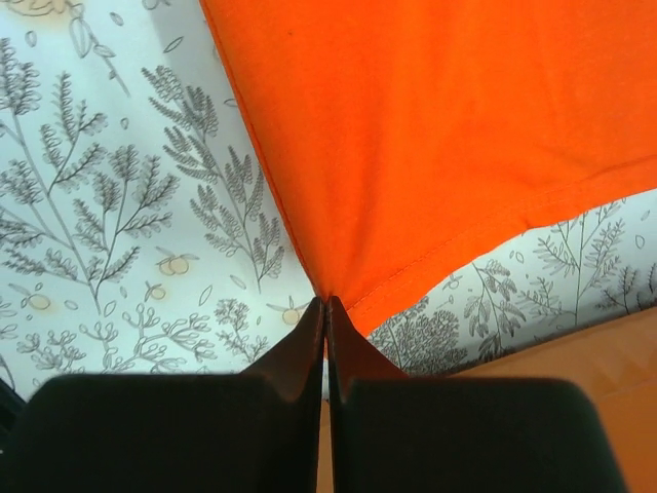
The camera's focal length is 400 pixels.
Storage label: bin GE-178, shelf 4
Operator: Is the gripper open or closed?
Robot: The gripper is closed, with its fingertips together.
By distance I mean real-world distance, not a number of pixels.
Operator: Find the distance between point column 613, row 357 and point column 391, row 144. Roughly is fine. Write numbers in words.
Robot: Seventeen centimetres
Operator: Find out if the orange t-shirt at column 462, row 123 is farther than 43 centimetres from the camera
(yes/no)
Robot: No
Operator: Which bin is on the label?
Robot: The label says bin GE-178.
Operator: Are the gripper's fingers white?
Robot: No, the gripper's fingers are black.
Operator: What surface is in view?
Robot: A white surface with a printed plant pattern.
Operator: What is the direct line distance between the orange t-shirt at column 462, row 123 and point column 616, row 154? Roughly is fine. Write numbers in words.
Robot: Nine centimetres
